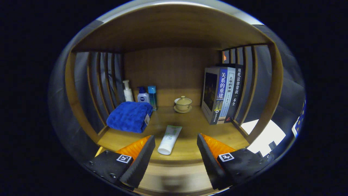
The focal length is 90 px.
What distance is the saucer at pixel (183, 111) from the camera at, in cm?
44 cm.
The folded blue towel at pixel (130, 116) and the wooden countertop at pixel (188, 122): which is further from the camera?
The wooden countertop.
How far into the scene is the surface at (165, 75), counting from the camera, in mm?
453 mm.
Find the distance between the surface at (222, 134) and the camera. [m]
0.28 m.
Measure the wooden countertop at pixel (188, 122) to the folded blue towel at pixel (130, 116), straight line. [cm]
24 cm.
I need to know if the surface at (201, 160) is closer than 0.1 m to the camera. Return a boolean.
False
